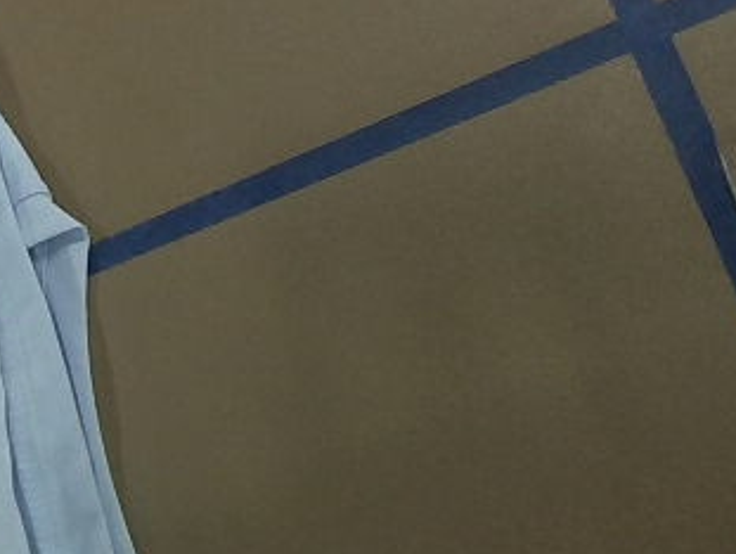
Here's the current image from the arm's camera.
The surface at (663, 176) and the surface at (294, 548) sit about 12.8 cm from each other.
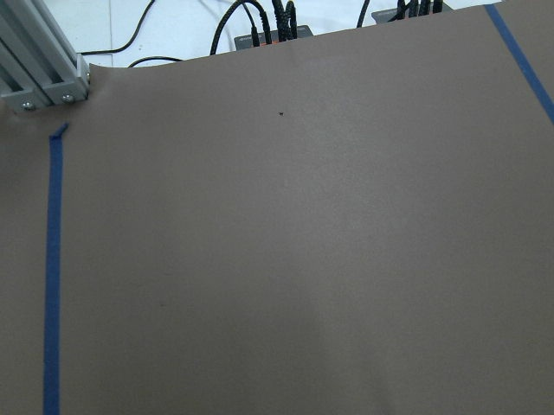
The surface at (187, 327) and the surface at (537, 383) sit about 22.0 cm from each other.
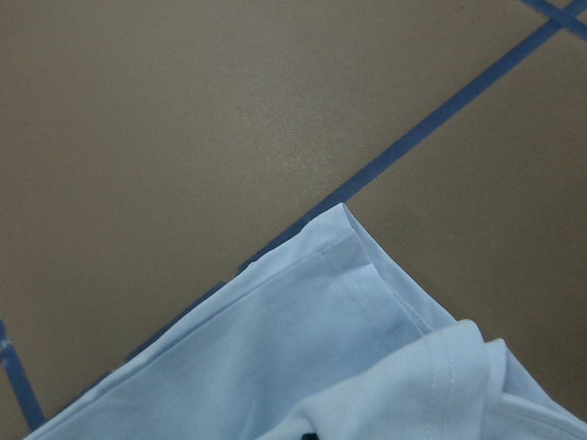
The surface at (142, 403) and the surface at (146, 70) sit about 23.2 cm from each other.
